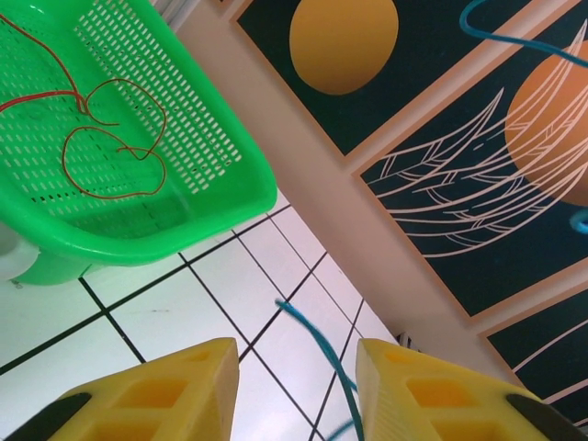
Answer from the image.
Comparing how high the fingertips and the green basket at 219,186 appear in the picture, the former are lower.
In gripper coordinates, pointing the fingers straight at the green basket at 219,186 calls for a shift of 8.1 cm to the left and 6.5 cm down.
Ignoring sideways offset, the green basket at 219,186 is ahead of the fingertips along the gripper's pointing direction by 29.4 cm.
